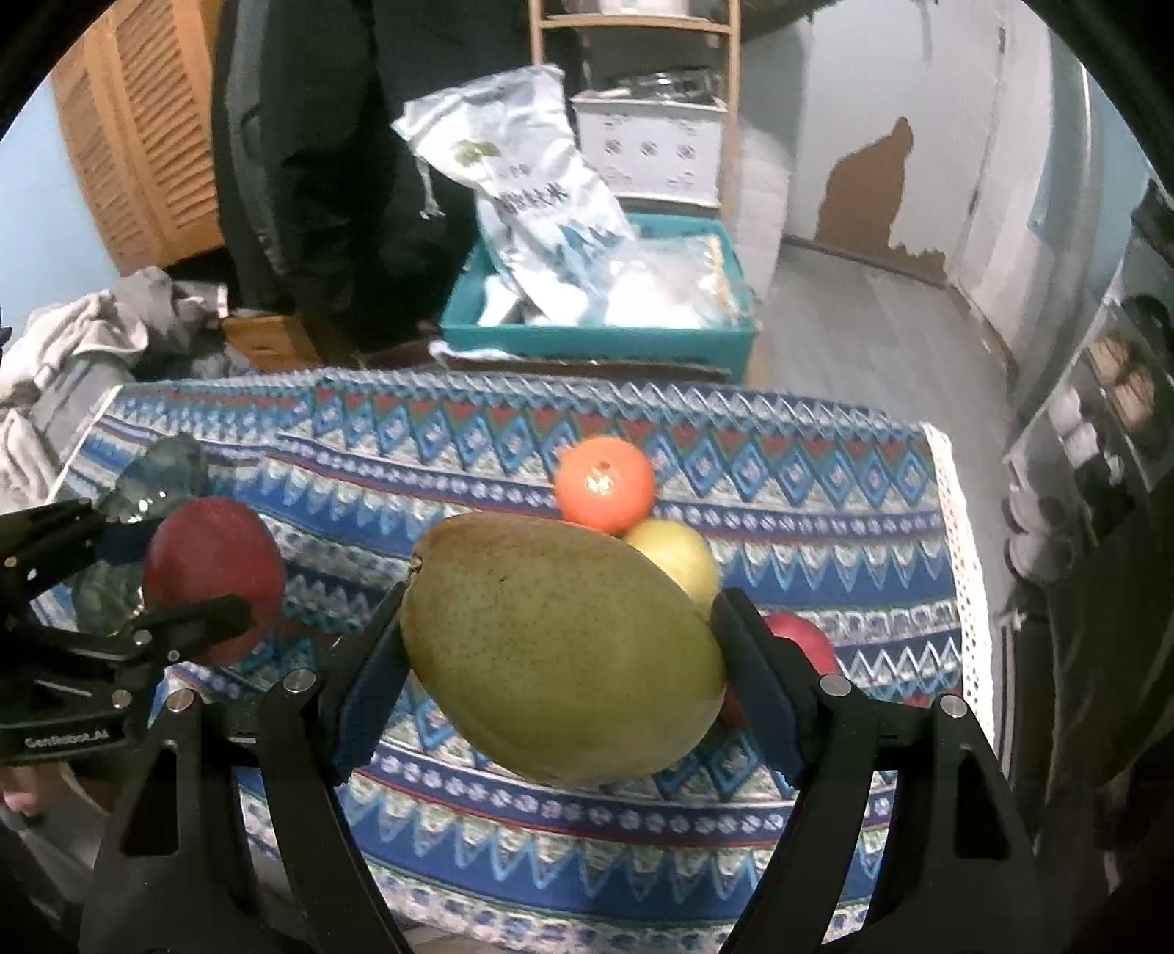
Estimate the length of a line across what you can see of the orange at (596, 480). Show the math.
True span ~ 6.3 cm
Opposite edges: (558, 469), (654, 497)
Span in pixels = sqrt((654 - 558)**2 + (497 - 469)**2) = 100 px
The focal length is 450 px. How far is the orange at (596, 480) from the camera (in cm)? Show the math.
Depth = focal length * true span / span in pixels = 450 * 6.3 / 100 = 28.4 cm
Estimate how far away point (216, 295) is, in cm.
81.0
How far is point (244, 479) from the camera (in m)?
0.354
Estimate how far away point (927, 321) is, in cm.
102.3
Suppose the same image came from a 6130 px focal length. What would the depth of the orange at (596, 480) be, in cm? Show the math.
Depth = focal length * true span / span in pixels = 6130 * 6.3 / 100 = 386.2 cm
